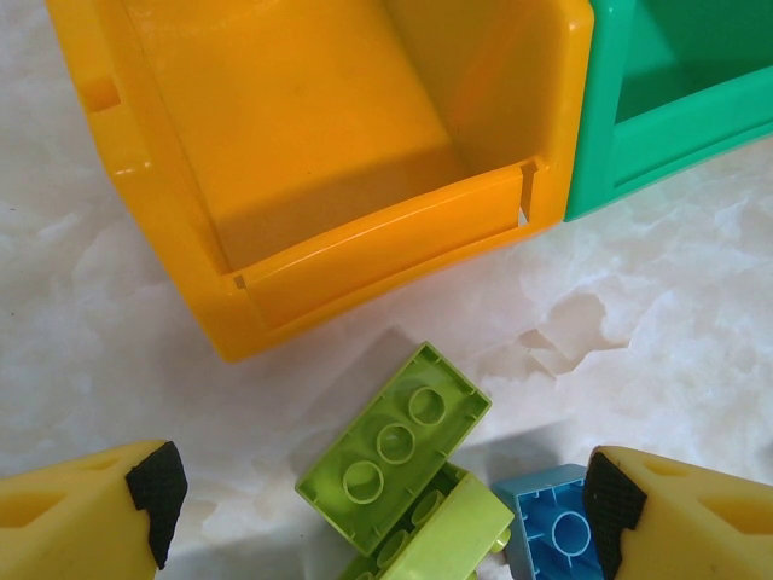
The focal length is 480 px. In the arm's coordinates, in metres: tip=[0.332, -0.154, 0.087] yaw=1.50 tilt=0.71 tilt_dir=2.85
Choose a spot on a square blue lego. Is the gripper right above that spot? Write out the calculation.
Square blue lego: pixel (551, 546)
Spot straight below the gripper: (345, 444)
Error right in the image ≈ 0.066 m
Error up in the image ≈ -0.032 m
Image right, in the arm's axes = (cos(yaw), sin(yaw)) = (cos(1.50), sin(1.50)) = (0.071, 0.997)
Image up, in the arm's axes = (-sin(yaw), cos(yaw)) = (-0.997, 0.071)
Move = error right × image right + error up × image up = 0.066 × (0.071, 0.997) + (-0.032) × (-0.997, 0.071) = (0.037, 0.064) m
New position = tip + move = (0.332, -0.154) + (0.037, 0.064) = (0.369, -0.090) m
Distance to move = √(0.037² + 0.064²) = 0.074 m
Lined up (within 0.02 m)? 0.074 ≥ 0.02, so no
